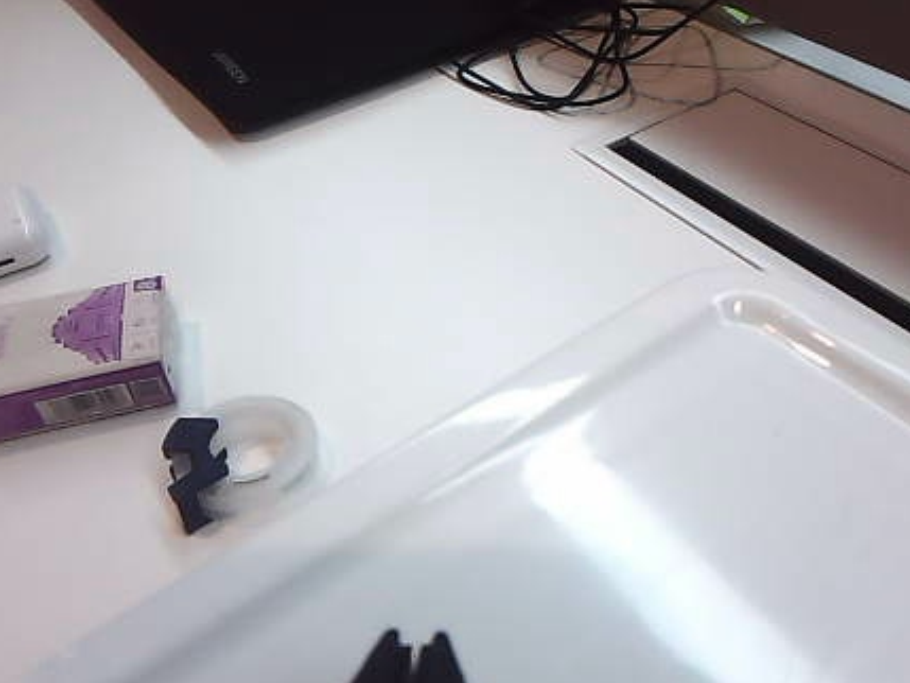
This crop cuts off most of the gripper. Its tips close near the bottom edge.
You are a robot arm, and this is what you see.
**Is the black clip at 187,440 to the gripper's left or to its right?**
left

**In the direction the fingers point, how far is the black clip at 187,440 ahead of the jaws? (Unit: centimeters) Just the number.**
19

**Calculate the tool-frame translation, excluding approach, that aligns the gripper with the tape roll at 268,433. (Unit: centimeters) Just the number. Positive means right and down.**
(-8, 14)

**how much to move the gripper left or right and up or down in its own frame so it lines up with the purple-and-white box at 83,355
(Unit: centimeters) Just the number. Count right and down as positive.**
(-15, 12)

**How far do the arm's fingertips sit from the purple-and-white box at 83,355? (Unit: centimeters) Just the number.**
30

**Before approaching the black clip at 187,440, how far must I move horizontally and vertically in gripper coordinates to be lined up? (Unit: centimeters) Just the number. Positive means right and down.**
(-11, 13)

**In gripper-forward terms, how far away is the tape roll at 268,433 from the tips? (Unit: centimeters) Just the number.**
20

